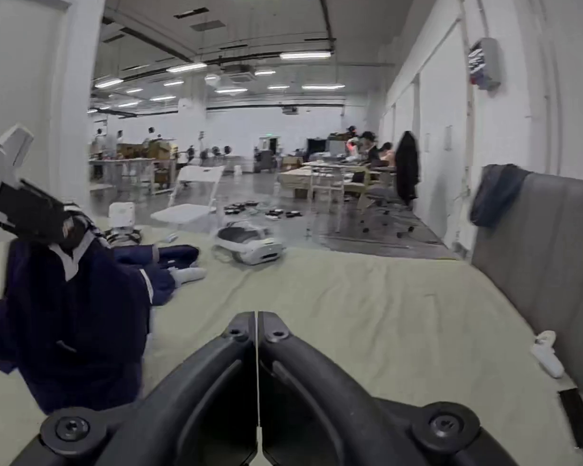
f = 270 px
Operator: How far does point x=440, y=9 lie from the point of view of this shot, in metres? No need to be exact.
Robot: 2.2 meters
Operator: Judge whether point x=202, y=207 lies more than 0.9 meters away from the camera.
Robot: yes
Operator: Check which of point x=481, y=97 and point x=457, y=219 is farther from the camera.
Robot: point x=457, y=219
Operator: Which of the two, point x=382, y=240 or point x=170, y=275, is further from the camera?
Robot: point x=382, y=240
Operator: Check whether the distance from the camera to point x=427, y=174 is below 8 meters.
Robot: yes
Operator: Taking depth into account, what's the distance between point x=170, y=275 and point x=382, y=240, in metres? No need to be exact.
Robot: 2.5 meters
